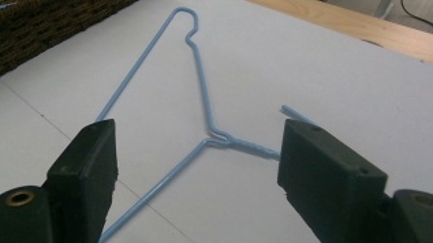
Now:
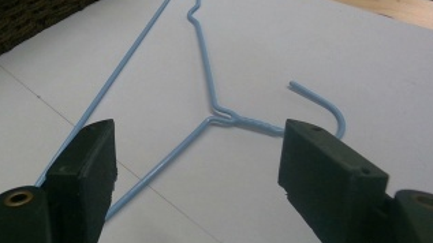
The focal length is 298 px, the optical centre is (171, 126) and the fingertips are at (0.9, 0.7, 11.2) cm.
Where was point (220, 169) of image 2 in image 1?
[217, 190]
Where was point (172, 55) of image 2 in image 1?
[171, 77]
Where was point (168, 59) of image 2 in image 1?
[167, 81]
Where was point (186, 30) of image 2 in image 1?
[184, 53]
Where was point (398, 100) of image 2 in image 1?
[383, 125]
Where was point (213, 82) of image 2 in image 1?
[210, 105]
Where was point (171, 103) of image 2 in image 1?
[169, 124]
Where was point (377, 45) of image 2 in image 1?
[364, 72]
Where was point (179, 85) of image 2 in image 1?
[177, 107]
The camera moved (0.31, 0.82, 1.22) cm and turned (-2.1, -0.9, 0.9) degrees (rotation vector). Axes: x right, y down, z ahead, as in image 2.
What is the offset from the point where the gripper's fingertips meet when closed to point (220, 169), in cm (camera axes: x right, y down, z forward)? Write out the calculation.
Match in image 1: (217, 190)
Lens distortion: small
Without the rotation = (217, 190) rotated by (2.1, 0.9, -0.9) degrees = (222, 178)
Disparity in y = 178 − 169 = 9 px, too small to triangulate
Estimated depth ≈ 21.1 cm
Right of the camera = (x − centre x) × depth ÷ focal length = (220 − 171) × 21.1 ÷ 298 = 3.5 cm
Down from the camera = (y − centre y) × depth ÷ focal length = (169 − 126) × 21.1 ÷ 298 = 3.0 cm
From the fingertips = (right, down, depth) − fingertips = (3.5, 3.0, 21.1) − (0.9, 0.7, 11.2) = (2.6, 2.3, 9.9) cm
Between the fingers? no
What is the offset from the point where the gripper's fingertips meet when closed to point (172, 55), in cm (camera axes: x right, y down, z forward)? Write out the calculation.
Match in image 1: (171, 77)
Lens distortion: small
Without the rotation = (171, 77) rotated by (2.1, 0.9, -0.9) degrees = (175, 66)
Disparity in y = 66 − 55 = 11 px
Pixels from centre = 66 − 126 = -60 px
Depth = (focal length × move down − pixels from centre × move ahead) ÷ disparity = (298 × 0.82 − (-60) × 1.22) ÷ 11 = (244.36 − (-73.2)) ÷ 11 = 317.56 ÷ 11 = 28.9 cm
Right of the camera = (x − centre x) × depth ÷ focal length = (172 − 171) × 28.9 ÷ 298 = 0.1 cm
Down from the camera = (y − centre y) × depth ÷ focal length = (55 − 126) × 28.9 ÷ 298 = -6.9 cm
From the fingertips = (right, down, depth) − fingertips = (0.1, -6.9, 28.9) − (0.9, 0.7, 11.2) = (-0.8, -7.6, 17.7) cm
Between the fingers? no
